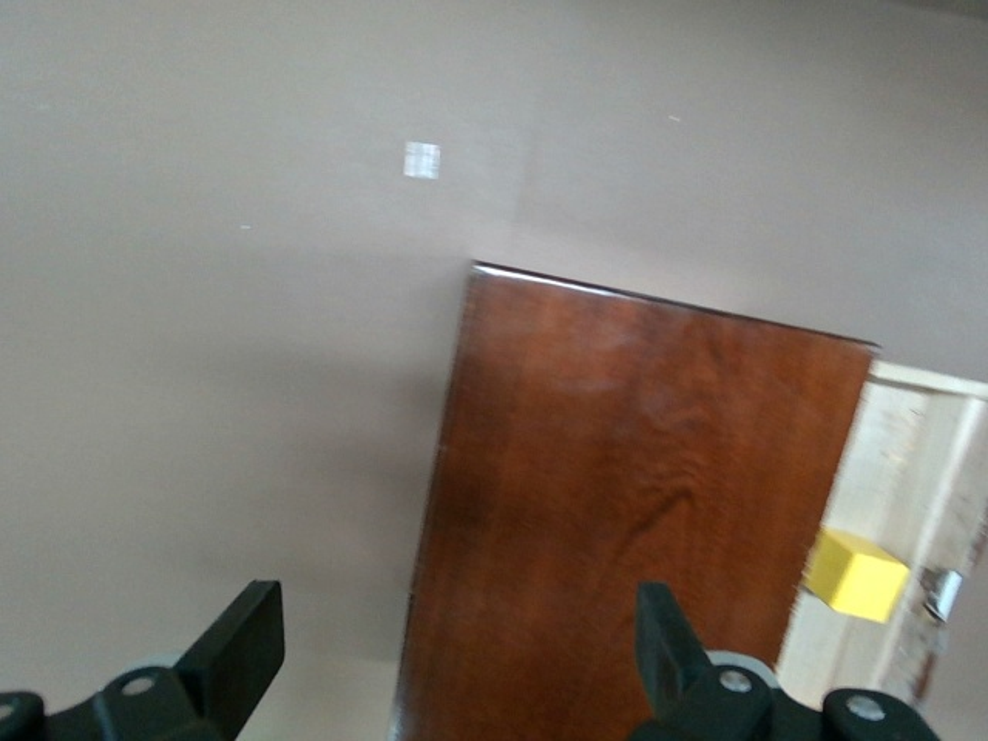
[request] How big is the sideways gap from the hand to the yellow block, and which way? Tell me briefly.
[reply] That's 0.282 m to the right.
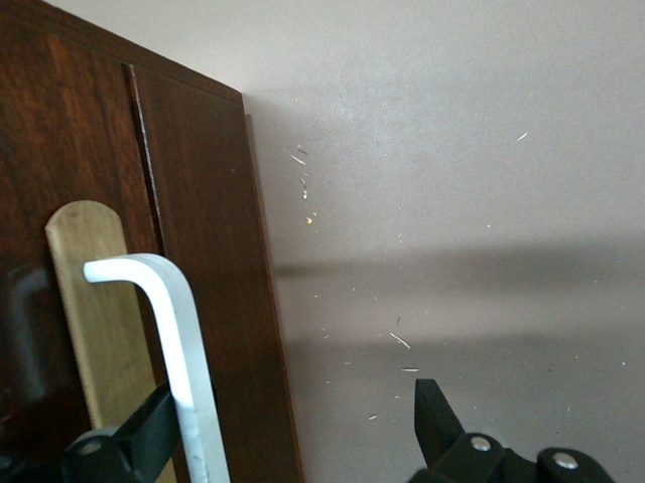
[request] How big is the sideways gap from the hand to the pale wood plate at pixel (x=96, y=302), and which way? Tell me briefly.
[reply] That's 0.070 m to the left.
